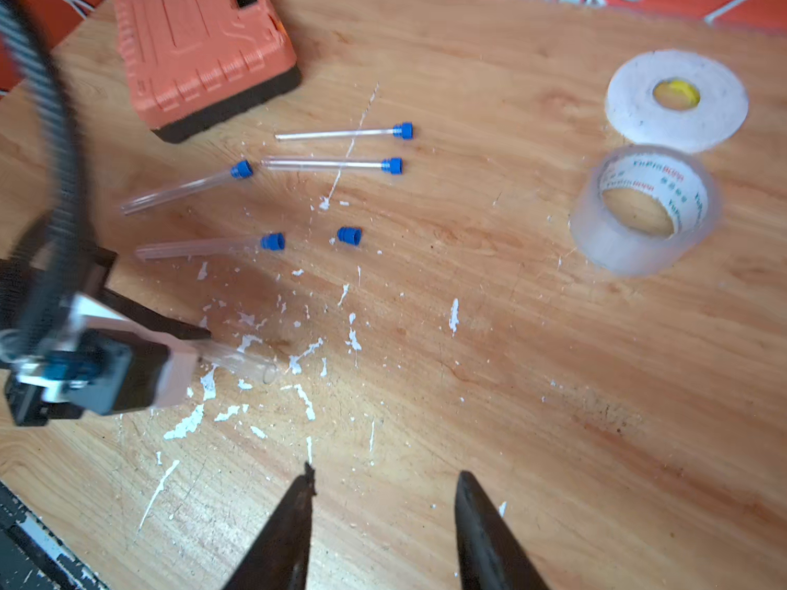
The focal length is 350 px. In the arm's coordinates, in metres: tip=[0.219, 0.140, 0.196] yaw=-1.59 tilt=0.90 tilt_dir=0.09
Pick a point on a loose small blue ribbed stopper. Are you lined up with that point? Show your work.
Loose small blue ribbed stopper: at (349, 234)
Spot straight below the gripper: (419, 475)
Gap right in the image ≈ -0.060 m
Gap up in the image ≈ 0.192 m
Image right, in the arm's axes = (cos(yaw), sin(yaw)) = (cos(-1.59), sin(-1.59)) = (-0.019, -1.000)
Image up, in the arm's axes = (-sin(yaw), cos(yaw)) = (1.000, -0.019)
Move = gap right × image right + gap up × image up = -0.060 × (-0.019, -1.000) + 0.192 × (1.000, -0.019) = (0.193, 0.056) m
Goal = tip + move = (0.219, 0.140) + (0.193, 0.056) = (0.412, 0.196) m
Length of the move = √(0.193² + 0.056²) = 0.201 m
Lined up (within 0.02 m)? 0.201 ≥ 0.02, so no
